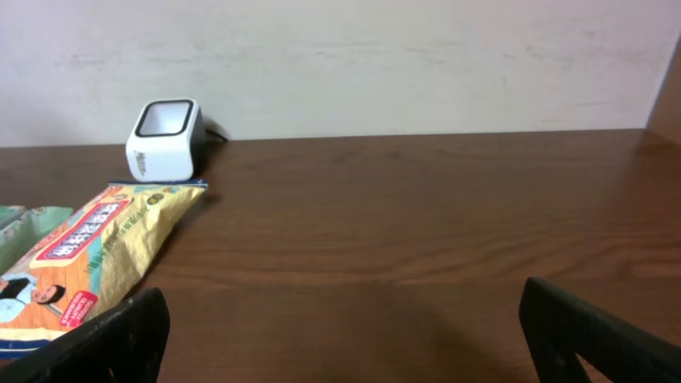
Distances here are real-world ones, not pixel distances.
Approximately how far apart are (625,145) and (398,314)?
1.692ft

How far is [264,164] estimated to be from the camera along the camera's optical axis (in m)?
0.535

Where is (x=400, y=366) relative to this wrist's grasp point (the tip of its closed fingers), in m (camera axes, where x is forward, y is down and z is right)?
(0.155, 0.094, 0.046)

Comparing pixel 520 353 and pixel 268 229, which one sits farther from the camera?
pixel 268 229

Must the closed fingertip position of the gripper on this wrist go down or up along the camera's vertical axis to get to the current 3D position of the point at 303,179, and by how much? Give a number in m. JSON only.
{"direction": "up", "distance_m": 0.050}

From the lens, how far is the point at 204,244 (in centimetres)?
37.6

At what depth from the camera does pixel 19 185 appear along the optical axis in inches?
19.83

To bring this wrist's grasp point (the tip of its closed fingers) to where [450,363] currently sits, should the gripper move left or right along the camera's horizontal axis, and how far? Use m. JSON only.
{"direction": "right", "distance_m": 0.083}

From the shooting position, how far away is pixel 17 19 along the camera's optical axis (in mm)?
521

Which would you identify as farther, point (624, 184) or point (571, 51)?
point (571, 51)

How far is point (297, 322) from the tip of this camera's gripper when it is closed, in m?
0.208

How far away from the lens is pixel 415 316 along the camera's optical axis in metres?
0.287

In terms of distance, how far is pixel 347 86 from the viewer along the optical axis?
22.49 inches

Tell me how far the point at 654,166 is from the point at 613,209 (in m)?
0.161

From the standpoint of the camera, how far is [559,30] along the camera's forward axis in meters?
0.527

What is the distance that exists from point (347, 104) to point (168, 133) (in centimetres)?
28.2

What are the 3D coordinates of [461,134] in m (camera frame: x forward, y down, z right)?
(0.604, -0.097, 0.217)

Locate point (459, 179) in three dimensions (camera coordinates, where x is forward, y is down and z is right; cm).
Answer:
(47.5, -1.5, 16.8)

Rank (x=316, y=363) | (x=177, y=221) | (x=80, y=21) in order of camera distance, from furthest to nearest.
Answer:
(x=80, y=21)
(x=177, y=221)
(x=316, y=363)

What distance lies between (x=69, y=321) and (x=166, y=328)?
0.230m

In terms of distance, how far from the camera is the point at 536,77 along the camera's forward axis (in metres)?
0.561

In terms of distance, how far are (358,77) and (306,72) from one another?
3.28 inches

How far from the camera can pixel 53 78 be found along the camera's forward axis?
1.849 feet

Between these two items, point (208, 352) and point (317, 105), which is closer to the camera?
point (208, 352)

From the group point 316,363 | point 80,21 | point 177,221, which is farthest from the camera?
point 80,21

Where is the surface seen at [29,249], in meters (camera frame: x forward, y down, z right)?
(0.340, 0.059, -0.306)

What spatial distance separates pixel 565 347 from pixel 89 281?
0.326 metres
